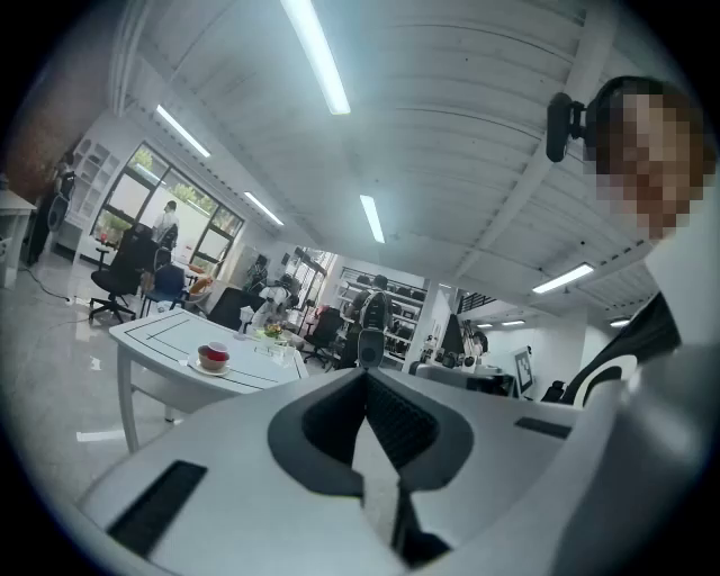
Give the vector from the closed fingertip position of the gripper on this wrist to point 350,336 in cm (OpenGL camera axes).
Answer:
(-15.3, -57.4, -196.5)

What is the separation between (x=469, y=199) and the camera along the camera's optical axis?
1789 millimetres

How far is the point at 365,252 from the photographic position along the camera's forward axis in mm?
4349

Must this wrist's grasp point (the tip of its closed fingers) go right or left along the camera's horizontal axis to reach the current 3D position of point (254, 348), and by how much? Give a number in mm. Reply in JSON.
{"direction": "left", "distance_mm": 575}

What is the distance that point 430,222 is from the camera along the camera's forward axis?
251.9cm

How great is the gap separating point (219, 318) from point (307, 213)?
9.907 ft

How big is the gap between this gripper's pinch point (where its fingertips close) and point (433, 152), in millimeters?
2085

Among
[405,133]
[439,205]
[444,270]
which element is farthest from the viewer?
[444,270]

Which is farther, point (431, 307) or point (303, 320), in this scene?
point (303, 320)

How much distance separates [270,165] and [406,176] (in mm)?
2252

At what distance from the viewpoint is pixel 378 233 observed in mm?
2757

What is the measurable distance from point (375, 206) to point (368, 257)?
7.342ft

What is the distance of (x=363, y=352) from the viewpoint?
1818 mm

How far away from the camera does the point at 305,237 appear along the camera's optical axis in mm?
4762

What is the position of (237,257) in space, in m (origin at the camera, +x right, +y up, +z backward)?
(-3.361, 0.808, -3.992)

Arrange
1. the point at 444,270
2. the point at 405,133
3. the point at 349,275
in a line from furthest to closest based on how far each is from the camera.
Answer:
the point at 349,275
the point at 444,270
the point at 405,133

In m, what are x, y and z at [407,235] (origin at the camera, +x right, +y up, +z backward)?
(0.876, 0.982, -3.131)

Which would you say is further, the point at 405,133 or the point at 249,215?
the point at 249,215

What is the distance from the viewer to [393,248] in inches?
150.46

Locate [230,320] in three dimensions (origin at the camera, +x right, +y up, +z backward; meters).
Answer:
(-1.250, -0.316, -1.365)

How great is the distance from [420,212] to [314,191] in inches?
73.66

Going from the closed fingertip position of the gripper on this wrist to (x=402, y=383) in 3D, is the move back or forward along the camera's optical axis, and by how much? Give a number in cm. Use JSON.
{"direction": "back", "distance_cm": 2.7}

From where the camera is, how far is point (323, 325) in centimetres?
340.5

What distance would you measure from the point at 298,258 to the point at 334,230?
1.522 m

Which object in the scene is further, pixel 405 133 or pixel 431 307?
pixel 431 307

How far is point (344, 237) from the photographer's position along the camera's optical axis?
13.598 ft

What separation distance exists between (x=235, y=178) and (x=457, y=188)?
4.265m
